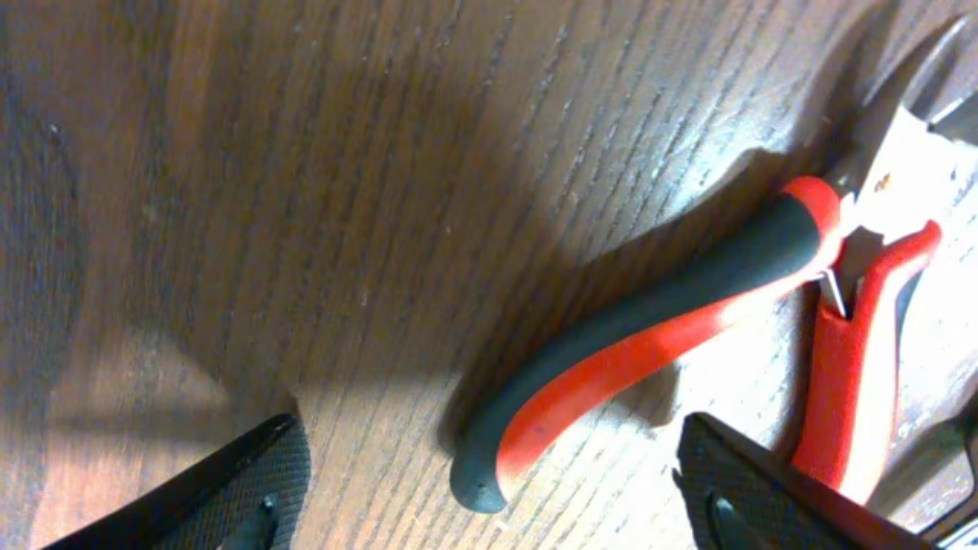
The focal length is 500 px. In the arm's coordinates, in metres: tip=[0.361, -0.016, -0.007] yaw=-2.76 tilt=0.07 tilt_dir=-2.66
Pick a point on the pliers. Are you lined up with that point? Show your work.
Pliers: pixel (841, 234)
Going straight down, the gripper lands at: (483, 454)
Error right in the picture ~ 0.054 m
Error up in the picture ~ 0.046 m
Picture right, in the arm's axes = (cos(yaw), sin(yaw)) = (cos(-2.76), sin(-2.76)) = (-0.928, -0.372)
Picture up, in the arm's axes = (-sin(yaw), cos(yaw)) = (0.372, -0.928)
Move = error right * picture right + error up * picture up = 0.054 * (-0.928, -0.372) + 0.046 * (0.372, -0.928) = (-0.033, -0.063) m
Target = tip + move = (0.361, -0.016) + (-0.033, -0.063) = (0.328, -0.079) m
Length of the move = sqrt((-0.033)**2 + (-0.063)**2) = 0.071 m
Lined up (within 0.02 m)? 0.071 >= 0.02, so no
